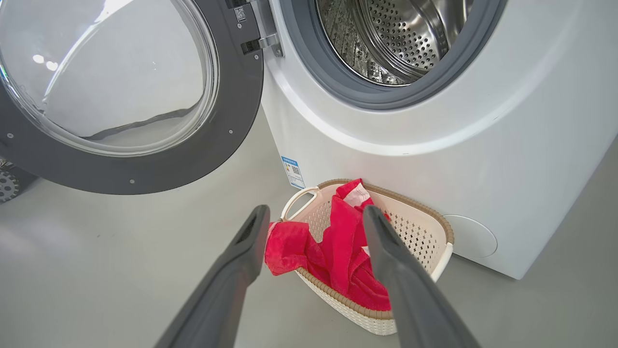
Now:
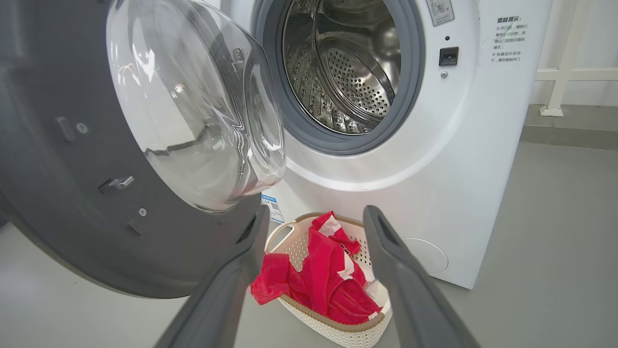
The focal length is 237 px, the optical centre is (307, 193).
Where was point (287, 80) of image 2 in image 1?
[318, 20]
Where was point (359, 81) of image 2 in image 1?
[403, 25]
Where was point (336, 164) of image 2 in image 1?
[370, 122]
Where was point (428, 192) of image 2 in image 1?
[489, 159]
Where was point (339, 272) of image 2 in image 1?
[364, 248]
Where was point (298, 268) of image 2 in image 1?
[318, 239]
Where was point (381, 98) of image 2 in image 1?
[429, 48]
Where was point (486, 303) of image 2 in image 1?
[534, 296]
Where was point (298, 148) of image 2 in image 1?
[324, 99]
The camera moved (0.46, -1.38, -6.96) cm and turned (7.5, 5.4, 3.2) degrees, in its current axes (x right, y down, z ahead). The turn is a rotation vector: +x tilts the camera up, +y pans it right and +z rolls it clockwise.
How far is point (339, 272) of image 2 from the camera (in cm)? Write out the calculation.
In image 1: (364, 248)
Lens distortion: small
Without the rotation = (364, 248) rotated by (-7.5, -5.4, -3.2) degrees = (346, 278)
Shift in x = 346 - 339 = 7 px, too small to triangulate
Estimated depth: about 53.7 cm
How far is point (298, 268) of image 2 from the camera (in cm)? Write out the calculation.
In image 1: (318, 239)
Lens distortion: small
Without the rotation = (318, 239) rotated by (-7.5, -5.4, -3.2) degrees = (299, 272)
Shift in y = 272 - 268 = 4 px, too small to triangulate
Estimated depth: about 62.1 cm
